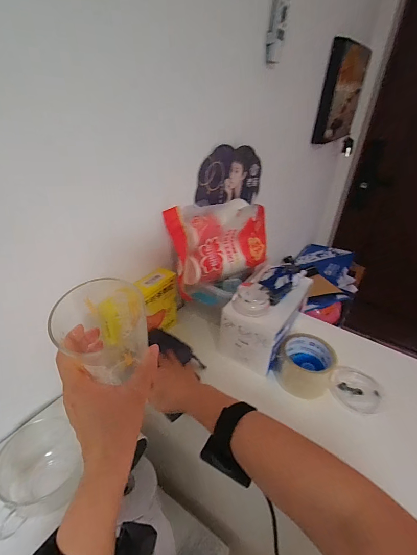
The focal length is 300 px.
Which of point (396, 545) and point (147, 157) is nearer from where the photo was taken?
point (396, 545)

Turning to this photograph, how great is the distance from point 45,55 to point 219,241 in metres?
0.612

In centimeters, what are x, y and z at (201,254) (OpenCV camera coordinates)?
(-1.2, -4.0, 53.4)

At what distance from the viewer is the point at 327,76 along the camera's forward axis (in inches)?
38.02

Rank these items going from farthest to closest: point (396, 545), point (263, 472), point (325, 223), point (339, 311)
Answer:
point (325, 223) → point (339, 311) → point (263, 472) → point (396, 545)

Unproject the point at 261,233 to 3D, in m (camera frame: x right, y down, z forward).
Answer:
(0.114, -0.096, 0.659)

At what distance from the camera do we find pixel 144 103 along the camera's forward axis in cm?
83.5

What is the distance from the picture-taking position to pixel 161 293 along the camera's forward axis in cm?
54.3

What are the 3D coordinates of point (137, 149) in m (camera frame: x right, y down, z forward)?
(-0.205, -0.370, 0.876)

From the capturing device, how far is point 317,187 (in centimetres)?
162.5

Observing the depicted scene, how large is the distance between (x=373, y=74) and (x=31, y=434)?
169.7 centimetres

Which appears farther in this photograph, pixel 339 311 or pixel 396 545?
pixel 339 311

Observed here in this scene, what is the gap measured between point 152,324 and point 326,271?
987mm

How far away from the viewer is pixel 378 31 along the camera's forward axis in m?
1.335

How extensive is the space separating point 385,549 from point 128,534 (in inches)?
8.28

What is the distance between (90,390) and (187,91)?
0.868 m

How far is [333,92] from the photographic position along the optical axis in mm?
1000

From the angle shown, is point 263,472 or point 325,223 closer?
point 263,472

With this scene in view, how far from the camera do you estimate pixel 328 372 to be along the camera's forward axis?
49.2 centimetres

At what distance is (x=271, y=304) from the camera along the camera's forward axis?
1.755 feet

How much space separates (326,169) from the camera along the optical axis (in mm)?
1551

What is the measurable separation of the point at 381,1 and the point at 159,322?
65.51 inches

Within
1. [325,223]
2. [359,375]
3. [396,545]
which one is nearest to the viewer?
[396,545]
